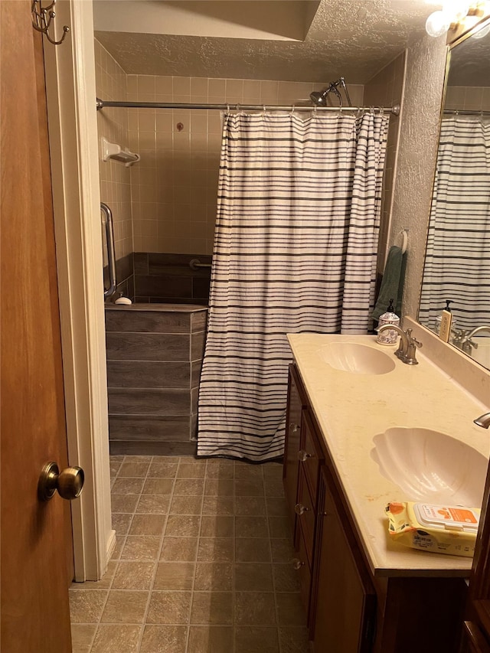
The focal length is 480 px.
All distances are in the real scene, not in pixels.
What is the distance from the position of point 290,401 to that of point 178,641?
1029 mm

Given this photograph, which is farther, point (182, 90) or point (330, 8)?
point (182, 90)

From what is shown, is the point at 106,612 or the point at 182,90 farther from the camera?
the point at 182,90

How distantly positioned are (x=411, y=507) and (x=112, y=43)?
2909mm

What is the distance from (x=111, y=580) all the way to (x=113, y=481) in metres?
0.72

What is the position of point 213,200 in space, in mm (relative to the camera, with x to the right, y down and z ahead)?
(-244, -963, 3705)

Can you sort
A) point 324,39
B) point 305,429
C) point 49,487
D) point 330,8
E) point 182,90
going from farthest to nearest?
point 182,90 → point 324,39 → point 330,8 → point 305,429 → point 49,487

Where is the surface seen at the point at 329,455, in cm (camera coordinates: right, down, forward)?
(23, 35, 131)

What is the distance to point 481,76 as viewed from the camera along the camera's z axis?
1667 mm

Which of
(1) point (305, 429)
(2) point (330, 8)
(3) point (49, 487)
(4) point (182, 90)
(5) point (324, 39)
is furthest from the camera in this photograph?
(4) point (182, 90)

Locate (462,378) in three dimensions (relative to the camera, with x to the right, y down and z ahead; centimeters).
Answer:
(78, 19, 173)

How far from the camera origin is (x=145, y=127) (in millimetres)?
3564

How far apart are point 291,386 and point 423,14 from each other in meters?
1.74

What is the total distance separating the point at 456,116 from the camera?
6.08 ft

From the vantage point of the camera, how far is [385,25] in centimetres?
227

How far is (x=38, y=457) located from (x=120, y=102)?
243 centimetres

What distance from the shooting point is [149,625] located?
5.79 feet

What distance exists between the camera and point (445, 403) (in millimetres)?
1574

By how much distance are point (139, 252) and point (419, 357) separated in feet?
7.96

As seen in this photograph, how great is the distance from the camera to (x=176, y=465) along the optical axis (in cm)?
282

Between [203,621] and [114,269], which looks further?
[114,269]

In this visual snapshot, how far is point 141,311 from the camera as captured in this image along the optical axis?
2686 millimetres

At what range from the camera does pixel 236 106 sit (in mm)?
2537
